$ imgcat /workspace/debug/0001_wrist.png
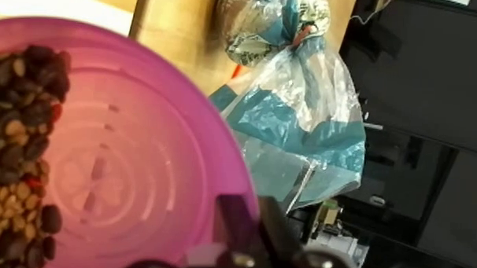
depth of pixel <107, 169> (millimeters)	183
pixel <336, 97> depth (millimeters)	658
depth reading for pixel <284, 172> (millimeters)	581
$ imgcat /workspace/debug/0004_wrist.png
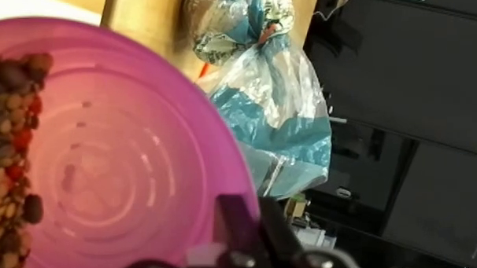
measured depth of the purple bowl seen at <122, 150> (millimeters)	184
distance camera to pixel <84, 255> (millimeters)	186
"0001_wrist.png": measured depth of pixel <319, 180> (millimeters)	582
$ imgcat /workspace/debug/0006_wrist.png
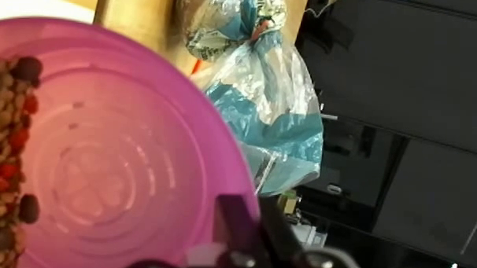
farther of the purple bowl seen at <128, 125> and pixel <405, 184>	pixel <405, 184>
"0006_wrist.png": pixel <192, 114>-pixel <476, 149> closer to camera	pixel <192, 114>
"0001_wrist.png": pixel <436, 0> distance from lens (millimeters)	5126
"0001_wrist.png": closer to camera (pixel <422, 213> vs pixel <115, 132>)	pixel <115, 132>
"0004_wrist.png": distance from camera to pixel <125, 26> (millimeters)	551
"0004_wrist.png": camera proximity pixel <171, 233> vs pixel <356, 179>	pixel <171, 233>
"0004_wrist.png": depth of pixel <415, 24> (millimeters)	5192
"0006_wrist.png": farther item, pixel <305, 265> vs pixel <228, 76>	pixel <228, 76>
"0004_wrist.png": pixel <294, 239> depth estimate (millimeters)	144
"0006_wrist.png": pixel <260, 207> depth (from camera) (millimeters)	160
